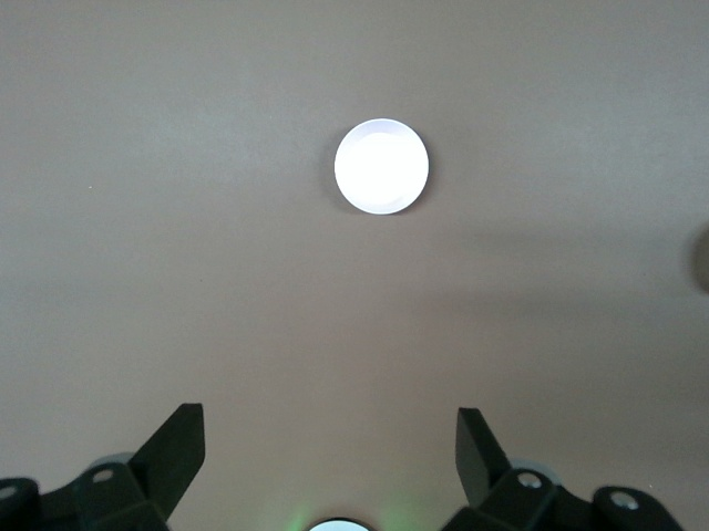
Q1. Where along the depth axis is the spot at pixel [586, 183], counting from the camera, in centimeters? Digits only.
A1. 57.9

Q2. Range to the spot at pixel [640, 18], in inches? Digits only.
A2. 21.1

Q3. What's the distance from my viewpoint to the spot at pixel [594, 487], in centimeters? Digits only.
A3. 67.0

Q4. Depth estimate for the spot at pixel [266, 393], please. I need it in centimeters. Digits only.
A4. 67.1

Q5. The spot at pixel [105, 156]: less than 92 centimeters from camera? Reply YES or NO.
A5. YES.

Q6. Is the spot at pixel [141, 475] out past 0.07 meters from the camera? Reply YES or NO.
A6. YES.

